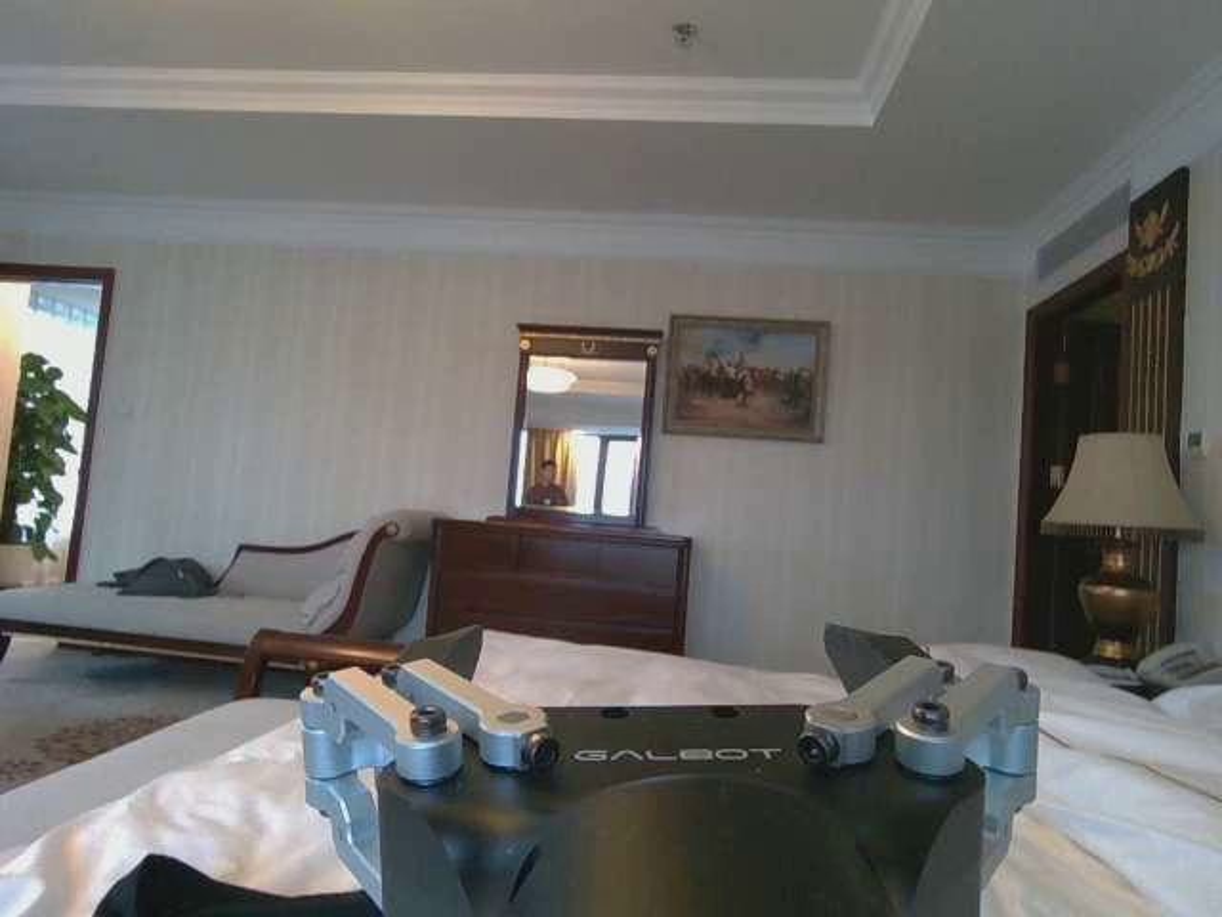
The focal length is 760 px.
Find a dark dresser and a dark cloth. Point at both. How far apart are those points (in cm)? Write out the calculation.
Dark dresser: pixel (587, 583), depth ≈ 317.0 cm
Dark cloth: pixel (180, 577), depth ≈ 347.7 cm
Offset in the image plane ≈ 189.0 cm
Depth offset = 347.7 - 317.0 = 30.7 cm
Total distance = sqrt(offset in the image plane^2 + depth offset^2) = sqrt(189.0^2 + 30.7^2) = 191.5 cm
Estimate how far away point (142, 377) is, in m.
3.88
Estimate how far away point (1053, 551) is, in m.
3.26
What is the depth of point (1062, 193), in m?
3.12
